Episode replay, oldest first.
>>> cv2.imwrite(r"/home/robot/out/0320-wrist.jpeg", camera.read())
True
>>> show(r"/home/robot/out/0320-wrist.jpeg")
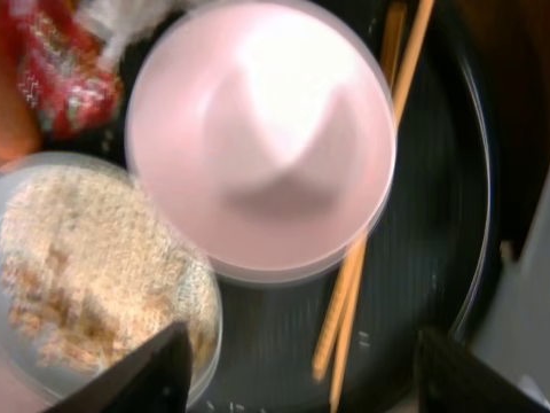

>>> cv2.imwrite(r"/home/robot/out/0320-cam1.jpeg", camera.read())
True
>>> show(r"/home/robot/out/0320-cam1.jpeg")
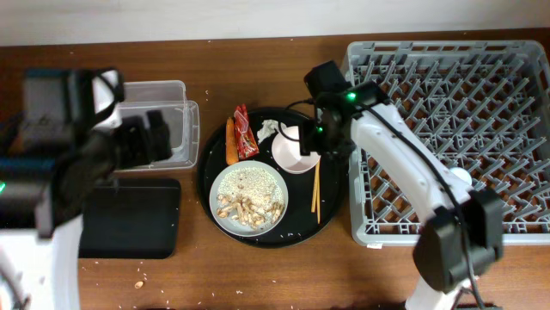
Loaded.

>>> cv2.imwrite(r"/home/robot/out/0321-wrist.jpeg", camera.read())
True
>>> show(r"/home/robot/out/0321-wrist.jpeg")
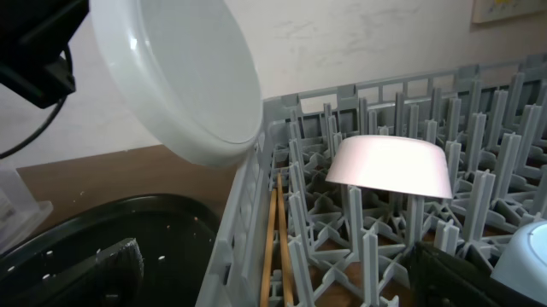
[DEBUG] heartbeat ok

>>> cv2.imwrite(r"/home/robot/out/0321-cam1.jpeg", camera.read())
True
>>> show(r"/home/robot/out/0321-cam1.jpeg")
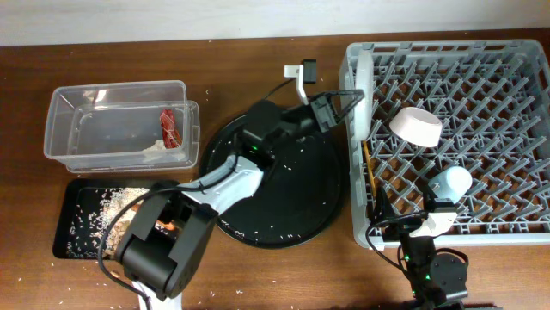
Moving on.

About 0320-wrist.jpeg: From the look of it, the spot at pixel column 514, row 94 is 0.178 meters from the camera.
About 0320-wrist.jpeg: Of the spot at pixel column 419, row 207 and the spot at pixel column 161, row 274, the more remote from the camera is the spot at pixel column 161, row 274.
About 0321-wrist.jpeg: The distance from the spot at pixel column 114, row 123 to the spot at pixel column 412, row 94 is 0.633 meters.
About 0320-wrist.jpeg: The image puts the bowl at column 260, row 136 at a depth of 0.213 meters.
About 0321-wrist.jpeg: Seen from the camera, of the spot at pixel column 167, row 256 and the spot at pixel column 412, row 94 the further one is the spot at pixel column 412, row 94.
